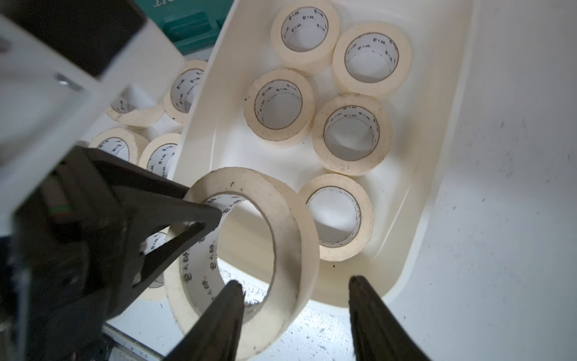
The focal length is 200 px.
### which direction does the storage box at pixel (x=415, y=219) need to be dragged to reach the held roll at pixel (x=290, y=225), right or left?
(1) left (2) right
1

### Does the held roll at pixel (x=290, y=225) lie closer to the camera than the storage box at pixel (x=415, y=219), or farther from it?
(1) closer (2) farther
1

